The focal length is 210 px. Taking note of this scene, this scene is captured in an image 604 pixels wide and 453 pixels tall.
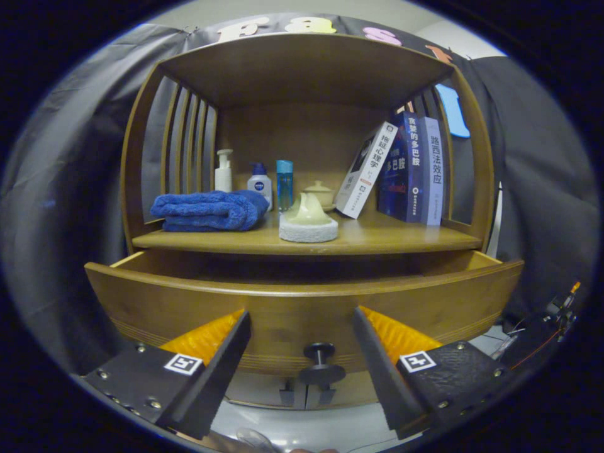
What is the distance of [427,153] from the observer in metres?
0.318

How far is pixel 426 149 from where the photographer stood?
31.6 cm

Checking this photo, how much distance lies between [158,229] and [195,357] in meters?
0.300

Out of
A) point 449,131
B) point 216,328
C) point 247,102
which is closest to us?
point 216,328

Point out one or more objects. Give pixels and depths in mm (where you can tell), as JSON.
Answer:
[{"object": "pump bottle", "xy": [223, 170], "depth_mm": 469}, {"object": "countertop", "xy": [387, 238], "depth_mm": 255}, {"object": "lidded pot", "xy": [319, 192]}, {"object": "small white bottle", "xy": [260, 182], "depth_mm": 483}, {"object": "wooden drawer", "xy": [299, 302], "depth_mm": 140}, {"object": "folded blue towel", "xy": [208, 211], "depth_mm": 269}]

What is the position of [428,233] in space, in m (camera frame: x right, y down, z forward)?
(0.198, 0.010, 0.281)

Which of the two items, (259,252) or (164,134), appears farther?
(164,134)

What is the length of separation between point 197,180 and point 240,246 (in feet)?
1.031

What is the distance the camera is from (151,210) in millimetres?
267

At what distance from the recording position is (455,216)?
30.8 cm

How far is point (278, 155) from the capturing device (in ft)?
1.782

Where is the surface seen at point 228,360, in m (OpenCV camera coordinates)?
(-0.039, 0.081, 0.081)

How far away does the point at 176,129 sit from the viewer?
13.08 inches

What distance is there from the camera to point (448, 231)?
0.952 feet

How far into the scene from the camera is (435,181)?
324 mm

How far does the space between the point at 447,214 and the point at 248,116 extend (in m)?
0.590

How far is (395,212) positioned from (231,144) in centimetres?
48.8

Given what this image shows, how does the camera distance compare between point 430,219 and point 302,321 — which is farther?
point 430,219
